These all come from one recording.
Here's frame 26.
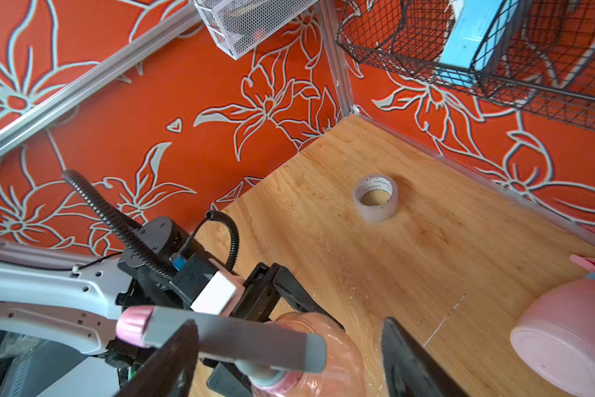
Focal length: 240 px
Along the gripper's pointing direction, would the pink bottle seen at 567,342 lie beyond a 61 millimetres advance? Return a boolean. True
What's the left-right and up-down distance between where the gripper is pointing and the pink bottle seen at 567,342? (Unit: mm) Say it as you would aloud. Right by two hundred ninety-eight millimetres, then down by one hundred sixty-two millimetres.
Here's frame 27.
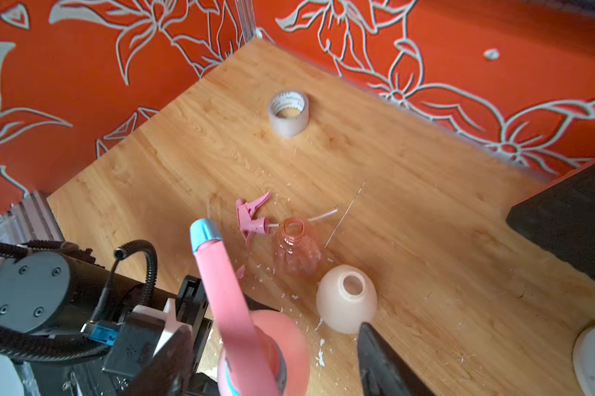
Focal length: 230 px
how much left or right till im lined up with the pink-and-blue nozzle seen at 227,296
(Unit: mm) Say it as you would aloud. Left by twenty-two millimetres.
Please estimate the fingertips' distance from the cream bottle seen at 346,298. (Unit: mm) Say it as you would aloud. One hundred eighty-two millimetres.
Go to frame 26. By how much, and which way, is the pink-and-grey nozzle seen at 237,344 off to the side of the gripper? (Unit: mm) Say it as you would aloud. Left by twenty-two millimetres.
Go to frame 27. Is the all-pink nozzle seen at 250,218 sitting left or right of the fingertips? Left.
